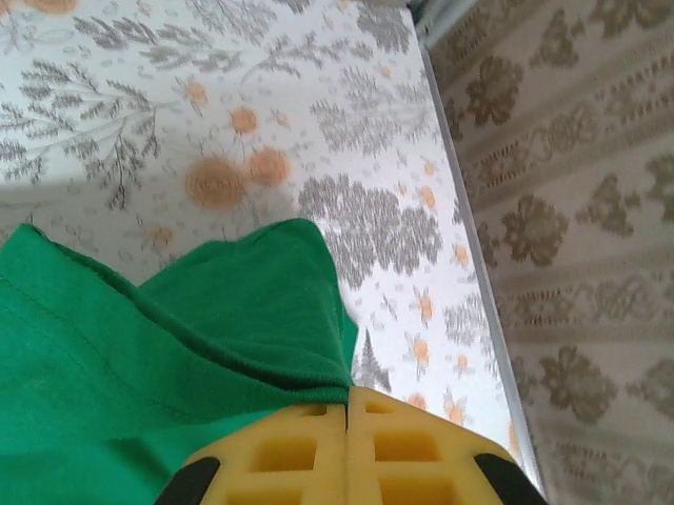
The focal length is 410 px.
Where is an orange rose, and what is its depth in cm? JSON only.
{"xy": [214, 184], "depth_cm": 28.4}
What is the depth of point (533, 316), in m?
0.39
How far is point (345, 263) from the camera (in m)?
0.31
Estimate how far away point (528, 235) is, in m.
0.38
